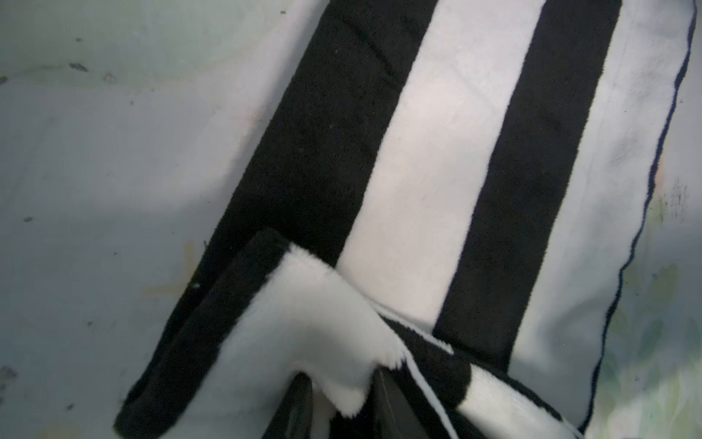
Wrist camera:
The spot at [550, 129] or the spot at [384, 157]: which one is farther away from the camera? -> The spot at [550, 129], by depth.
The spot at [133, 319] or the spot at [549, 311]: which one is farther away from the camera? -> The spot at [549, 311], by depth.
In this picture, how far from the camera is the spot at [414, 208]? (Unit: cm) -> I'd estimate 11.8 centimeters.
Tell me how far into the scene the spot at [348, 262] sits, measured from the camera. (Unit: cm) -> The spot at [348, 262] sits about 10.8 centimeters away.
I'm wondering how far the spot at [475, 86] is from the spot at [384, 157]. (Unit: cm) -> I'd say 6.4 centimeters.
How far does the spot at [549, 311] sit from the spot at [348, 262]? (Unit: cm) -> It's about 12.9 centimeters.
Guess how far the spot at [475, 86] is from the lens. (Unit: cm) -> Approximately 12.8 centimeters.
